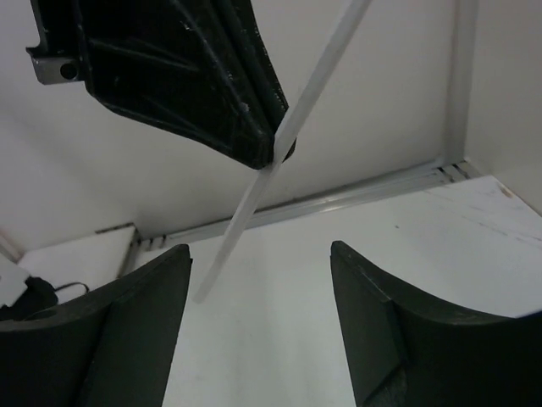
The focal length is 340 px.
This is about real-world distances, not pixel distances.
| dist the spot at pixel (218, 158) to the spot at pixel (294, 309) | 14.2 inches |
| depth at the spot at pixel (294, 309) | 19.0 inches |
| deeper of the spot at pixel (218, 158) and the spot at pixel (312, 16) | The spot at pixel (218, 158) |
| the spot at pixel (380, 201) observed depth | 24.8 inches |
